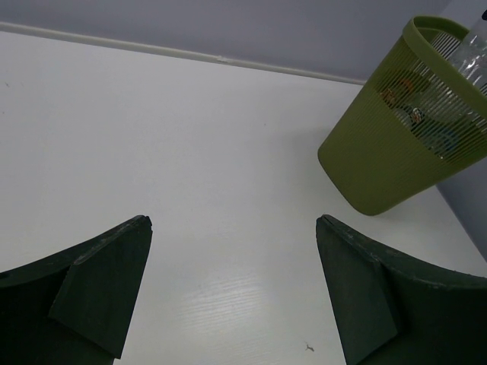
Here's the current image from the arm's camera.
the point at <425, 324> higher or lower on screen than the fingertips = lower
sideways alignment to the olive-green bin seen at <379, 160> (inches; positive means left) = -9.6
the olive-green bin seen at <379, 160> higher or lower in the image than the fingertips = higher
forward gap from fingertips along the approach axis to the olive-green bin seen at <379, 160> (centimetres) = 28.4
